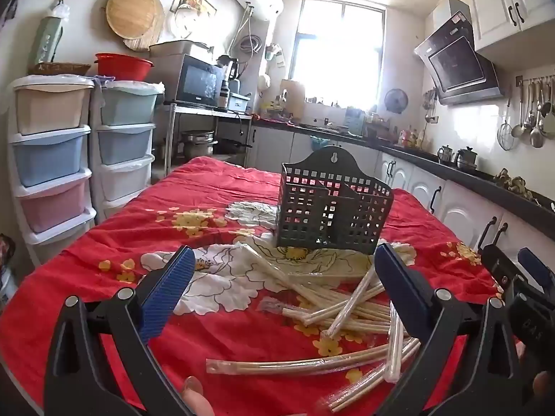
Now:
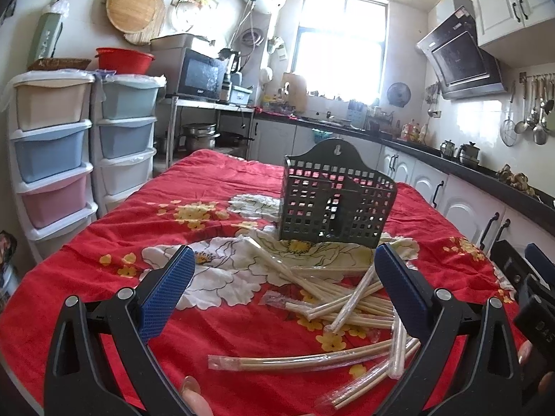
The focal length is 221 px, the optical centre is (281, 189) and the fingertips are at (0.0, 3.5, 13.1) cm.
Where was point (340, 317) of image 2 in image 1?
[337, 322]
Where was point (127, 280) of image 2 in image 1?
[126, 286]
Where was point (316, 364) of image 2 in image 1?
[313, 368]
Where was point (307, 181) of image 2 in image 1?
[304, 188]
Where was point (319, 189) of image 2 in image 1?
[316, 196]
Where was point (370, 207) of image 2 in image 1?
[366, 214]
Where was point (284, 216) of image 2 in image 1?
[281, 223]
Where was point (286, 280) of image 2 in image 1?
[283, 286]
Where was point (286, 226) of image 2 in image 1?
[283, 233]
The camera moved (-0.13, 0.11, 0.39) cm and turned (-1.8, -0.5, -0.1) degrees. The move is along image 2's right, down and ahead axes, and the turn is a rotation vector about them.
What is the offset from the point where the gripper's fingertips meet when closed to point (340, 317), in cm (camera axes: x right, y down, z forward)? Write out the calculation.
Match in image 1: (337, 322)
Lens distortion: too large to triangulate
Estimated depth ≈ 17.8 cm
Right of the camera ≈ 5.6 cm
Down from the camera ≈ 12.2 cm
Offset = (right, down, depth) − fingertips = (5.6, 12.2, 17.8) − (0.0, 3.5, 13.1) = (5.6, 8.7, 4.7) cm
Between the fingers? no
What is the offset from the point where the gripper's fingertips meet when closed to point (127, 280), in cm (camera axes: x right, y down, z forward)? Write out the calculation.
Match in image 1: (126, 286)
Lens distortion: too large to triangulate
Estimated depth ≈ 17.9 cm
Right of the camera ≈ -16.5 cm
Down from the camera ≈ 9.8 cm
Offset = (right, down, depth) − fingertips = (-16.5, 9.8, 17.9) − (0.0, 3.5, 13.1) = (-16.5, 6.3, 4.8) cm
Between the fingers? no
